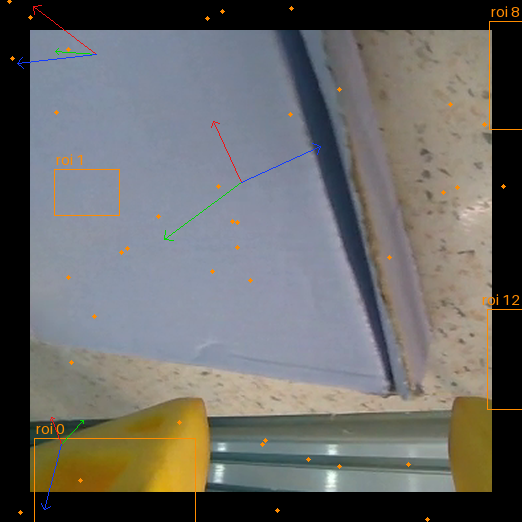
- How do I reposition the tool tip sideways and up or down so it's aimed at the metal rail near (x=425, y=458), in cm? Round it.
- Right 4 centimetres, down 11 centimetres
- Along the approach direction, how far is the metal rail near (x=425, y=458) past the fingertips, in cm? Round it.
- Roughly 8 centimetres
